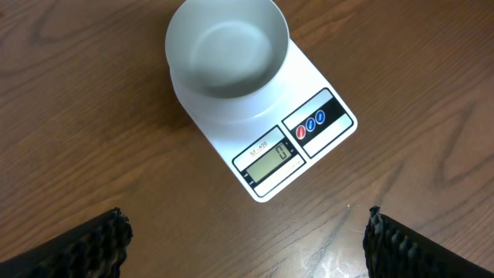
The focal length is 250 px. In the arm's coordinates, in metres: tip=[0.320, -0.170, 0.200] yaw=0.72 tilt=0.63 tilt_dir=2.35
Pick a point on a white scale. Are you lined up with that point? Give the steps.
White scale: at (272, 138)
Where the gripper would land, going straight down: (254, 199)
Gap right in the picture: about 0.020 m
Gap up in the picture: about 0.068 m
Picture right, in the arm's axes = (cos(yaw), sin(yaw)) = (cos(0.72), sin(0.72)) = (0.752, 0.659)
Picture up, in the arm's axes = (-sin(yaw), cos(yaw)) = (-0.659, 0.752)
Move = gap right * picture right + gap up * picture up = 0.020 * (0.752, 0.659) + 0.068 * (-0.659, 0.752) = (-0.030, 0.064) m
Goal = tip + move = (0.320, -0.170) + (-0.030, 0.064) = (0.290, -0.106) m
Distance to move = sqrt((-0.030)^2 + 0.064^2) = 0.071 m
Lined up (within 0.02 m)? 0.071 >= 0.02, so no
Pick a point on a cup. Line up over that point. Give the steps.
Cup: at (227, 41)
Where the gripper would land, going straight down: (254, 199)
Gap right in the picture: about -0.031 m
Gap up in the picture: about 0.175 m
Picture right, in the arm's axes = (cos(yaw), sin(yaw)) = (cos(0.72), sin(0.72)) = (0.752, 0.659)
Picture up, in the arm's axes = (-sin(yaw), cos(yaw)) = (-0.659, 0.752)
Move = gap right * picture right + gap up * picture up = -0.031 * (0.752, 0.659) + 0.175 * (-0.659, 0.752) = (-0.139, 0.111) m
Goal = tip + move = (0.320, -0.170) + (-0.139, 0.111) = (0.181, -0.059) m
Distance to move = sqrt((-0.139)^2 + 0.111^2) = 0.178 m
Lined up before moving (within 0.02 m)? 0.178 >= 0.02, so no
